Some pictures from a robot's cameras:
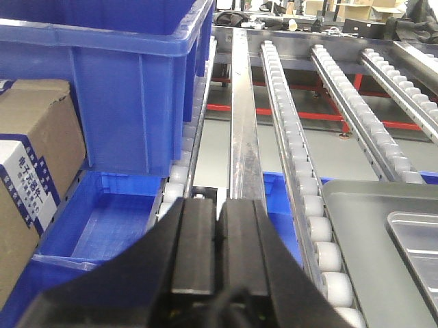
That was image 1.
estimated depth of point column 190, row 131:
0.546 m
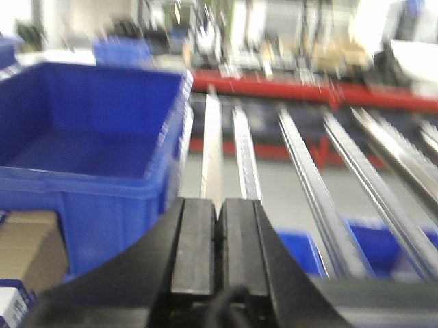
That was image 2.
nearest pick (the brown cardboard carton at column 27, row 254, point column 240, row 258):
point column 240, row 258
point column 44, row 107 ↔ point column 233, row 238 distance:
0.800 m
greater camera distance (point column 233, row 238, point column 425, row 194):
point column 425, row 194
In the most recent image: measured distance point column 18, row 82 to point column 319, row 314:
0.745 m
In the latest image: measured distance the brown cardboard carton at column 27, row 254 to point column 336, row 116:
0.930 m
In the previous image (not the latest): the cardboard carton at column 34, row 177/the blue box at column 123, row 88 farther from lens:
the blue box
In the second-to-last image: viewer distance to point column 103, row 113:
0.357 m
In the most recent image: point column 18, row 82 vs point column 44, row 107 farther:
point column 44, row 107
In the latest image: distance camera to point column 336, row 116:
1.053 m
